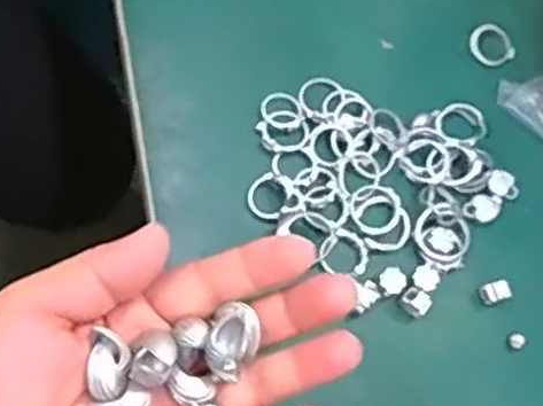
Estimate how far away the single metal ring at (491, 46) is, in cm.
38.4
